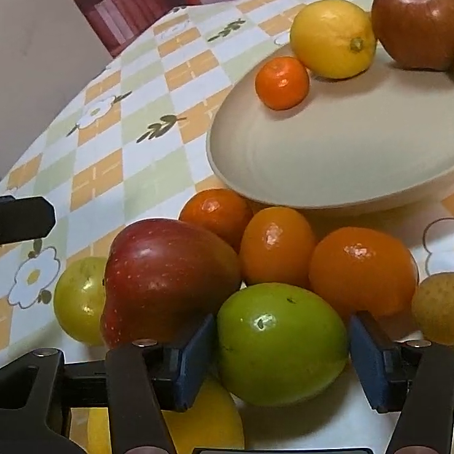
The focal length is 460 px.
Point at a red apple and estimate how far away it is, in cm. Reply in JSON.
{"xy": [169, 279], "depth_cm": 16.2}
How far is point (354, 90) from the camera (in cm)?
28.7
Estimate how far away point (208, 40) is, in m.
0.481
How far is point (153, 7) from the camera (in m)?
0.811
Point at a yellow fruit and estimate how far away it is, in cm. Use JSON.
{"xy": [206, 426], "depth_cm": 12.3}
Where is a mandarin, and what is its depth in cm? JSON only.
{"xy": [282, 82], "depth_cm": 29.0}
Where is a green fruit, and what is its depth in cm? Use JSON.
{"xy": [282, 343], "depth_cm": 12.9}
